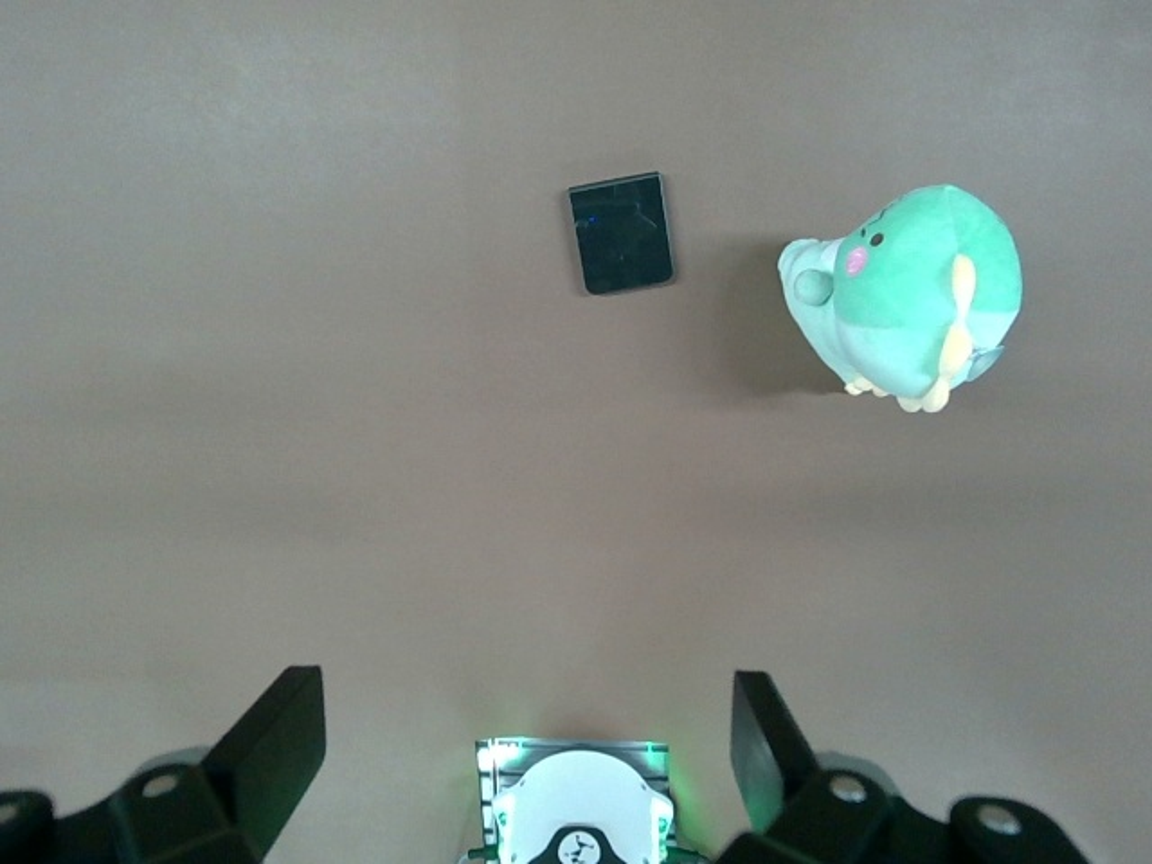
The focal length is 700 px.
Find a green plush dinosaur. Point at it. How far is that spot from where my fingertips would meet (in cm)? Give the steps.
Where the fingertips would meet: pixel (534, 688), depth ~ 16.4 cm
Green plush dinosaur: pixel (906, 305), depth ~ 40.9 cm
Forward = object depth - fingertip depth = 40.9 - 16.4 = 24.5 cm
Right of the fingertips ~ 20.3 cm
Down from the fingertips ~ -13.6 cm
Total distance = sqrt(forward**2 + right**2 + down**2) = sqrt(24.5**2 + 20.3**2 + (-13.6)**2) = 34.6 cm
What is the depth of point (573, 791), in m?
0.662
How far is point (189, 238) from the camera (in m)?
0.572
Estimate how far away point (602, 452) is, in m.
0.612
